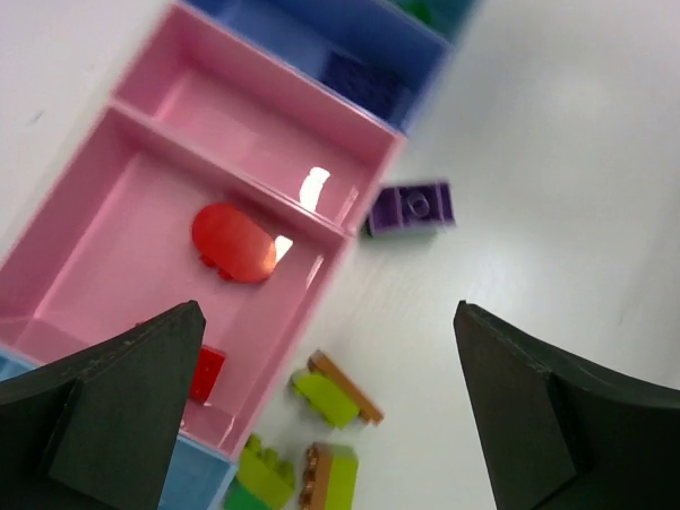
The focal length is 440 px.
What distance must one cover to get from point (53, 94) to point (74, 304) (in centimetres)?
15.4

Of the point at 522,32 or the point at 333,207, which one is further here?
the point at 522,32

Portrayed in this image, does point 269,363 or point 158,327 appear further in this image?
point 269,363

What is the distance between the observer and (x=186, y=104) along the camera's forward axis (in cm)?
33.4

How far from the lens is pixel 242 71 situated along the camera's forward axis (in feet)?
1.028

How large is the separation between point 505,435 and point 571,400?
0.036 metres

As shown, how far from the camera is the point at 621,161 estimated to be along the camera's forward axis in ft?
1.292

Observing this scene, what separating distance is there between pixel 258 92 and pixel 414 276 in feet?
0.606

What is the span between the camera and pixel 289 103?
32.3 centimetres

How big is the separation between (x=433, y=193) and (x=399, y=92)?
9.8 cm

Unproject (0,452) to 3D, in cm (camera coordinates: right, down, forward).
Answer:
(-5.0, 2.9, 6.5)

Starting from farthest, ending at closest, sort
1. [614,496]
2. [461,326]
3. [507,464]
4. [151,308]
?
[151,308]
[461,326]
[507,464]
[614,496]

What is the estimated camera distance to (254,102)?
0.340 m

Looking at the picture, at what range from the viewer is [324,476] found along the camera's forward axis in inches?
11.81

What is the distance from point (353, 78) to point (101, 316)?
0.258 m

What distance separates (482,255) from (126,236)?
0.904ft

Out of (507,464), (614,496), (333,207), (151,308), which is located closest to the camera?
(614,496)

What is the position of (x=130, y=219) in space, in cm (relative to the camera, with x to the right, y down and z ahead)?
(-15.1, -2.5, 32.1)

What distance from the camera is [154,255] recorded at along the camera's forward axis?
1.055 ft

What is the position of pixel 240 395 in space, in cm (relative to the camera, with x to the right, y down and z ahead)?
(-7.2, 10.2, 32.2)

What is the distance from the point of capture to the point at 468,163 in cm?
37.0

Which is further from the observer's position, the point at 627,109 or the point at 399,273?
the point at 627,109

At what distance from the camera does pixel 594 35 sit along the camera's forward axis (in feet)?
1.314
